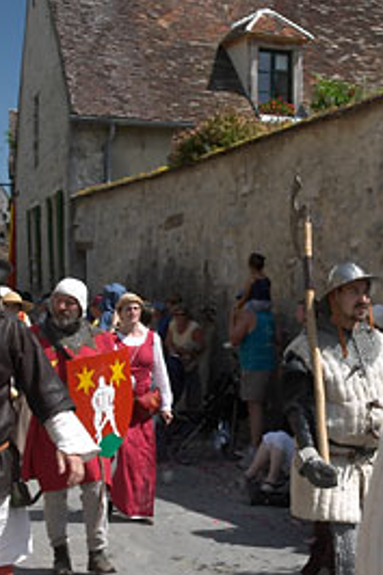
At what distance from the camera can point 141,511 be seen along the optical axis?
833 centimetres

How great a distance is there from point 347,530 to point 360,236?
463cm

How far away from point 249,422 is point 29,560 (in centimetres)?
467

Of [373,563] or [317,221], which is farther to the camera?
[317,221]

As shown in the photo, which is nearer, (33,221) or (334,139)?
(334,139)

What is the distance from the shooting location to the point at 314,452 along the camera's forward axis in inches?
199

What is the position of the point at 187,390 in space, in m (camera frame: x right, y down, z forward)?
(-0.05, 1.17, 12.53)

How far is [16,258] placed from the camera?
1240 inches

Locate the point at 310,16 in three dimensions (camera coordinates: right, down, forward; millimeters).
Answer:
(2658, -6016, 24759)

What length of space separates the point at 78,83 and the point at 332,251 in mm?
13852

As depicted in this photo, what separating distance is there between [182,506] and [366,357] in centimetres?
423

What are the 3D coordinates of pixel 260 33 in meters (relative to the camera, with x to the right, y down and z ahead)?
(1.42, -5.14, 22.67)

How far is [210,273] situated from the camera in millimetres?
13536

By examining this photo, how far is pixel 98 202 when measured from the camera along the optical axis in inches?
750

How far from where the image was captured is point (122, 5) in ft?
81.6

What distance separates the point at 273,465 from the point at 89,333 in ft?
9.40

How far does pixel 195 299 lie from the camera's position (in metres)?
14.2

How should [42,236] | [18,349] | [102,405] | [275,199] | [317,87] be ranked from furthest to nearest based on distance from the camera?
1. [42,236]
2. [317,87]
3. [275,199]
4. [102,405]
5. [18,349]

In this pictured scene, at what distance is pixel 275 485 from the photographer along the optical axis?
941cm

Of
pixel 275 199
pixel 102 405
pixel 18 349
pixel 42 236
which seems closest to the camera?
pixel 18 349

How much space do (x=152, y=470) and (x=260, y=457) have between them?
149 centimetres

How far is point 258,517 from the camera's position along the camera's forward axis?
28.7ft

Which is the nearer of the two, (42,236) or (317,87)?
(317,87)
